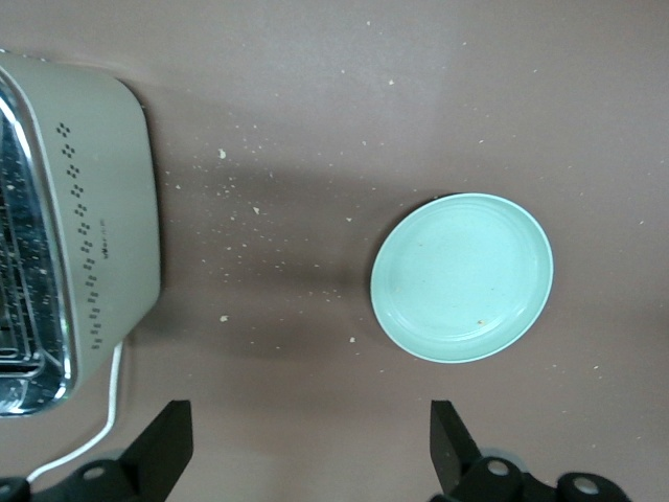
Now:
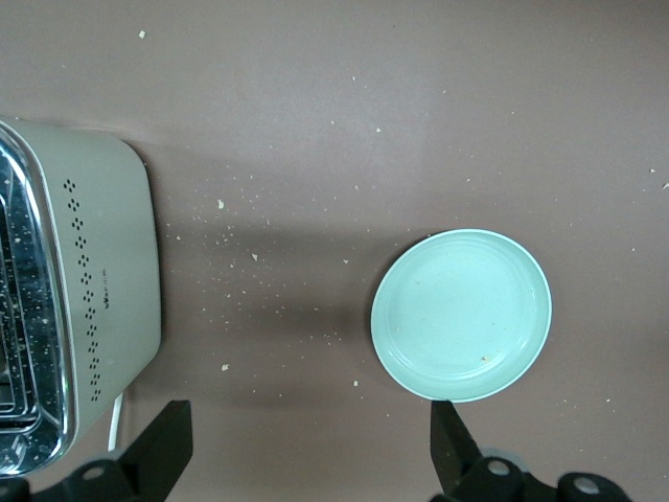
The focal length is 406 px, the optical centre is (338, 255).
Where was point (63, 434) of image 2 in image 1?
[66, 379]
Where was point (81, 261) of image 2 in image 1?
[77, 211]
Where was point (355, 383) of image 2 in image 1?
[352, 339]
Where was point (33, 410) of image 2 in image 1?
[36, 356]
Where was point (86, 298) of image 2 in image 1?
[84, 249]
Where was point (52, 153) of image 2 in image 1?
[43, 93]
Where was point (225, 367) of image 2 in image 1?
[223, 318]
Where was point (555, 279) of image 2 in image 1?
[559, 248]
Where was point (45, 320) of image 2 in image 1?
[43, 270]
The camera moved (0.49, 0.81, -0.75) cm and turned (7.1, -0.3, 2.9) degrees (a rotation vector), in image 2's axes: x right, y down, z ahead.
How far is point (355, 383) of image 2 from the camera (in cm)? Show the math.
In image 1: (352, 339)
Lens distortion: small
Corrected for the turn = (352, 339) rotated by (-7.1, 0.3, -2.9) degrees = (360, 392)
Shift in y = 392 - 383 = 9 px, too small to triangulate
Depth by eye ≈ 47.5 cm
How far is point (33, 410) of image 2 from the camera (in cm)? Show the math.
In image 1: (36, 356)
Lens distortion: small
Corrected for the turn = (36, 356) rotated by (-7.1, 0.3, -2.9) degrees = (34, 427)
Shift in y = 427 - 410 = 17 px
Pixels from centre = 427 - 255 = 172 px
Depth = (focal length · move down - pixels from centre · move ahead) / shift = (406 · 0.81 - 172 · (-0.75)) / 17 = (328.86 - (-129)) / 17 = 457.86 / 17 = 26.9 cm
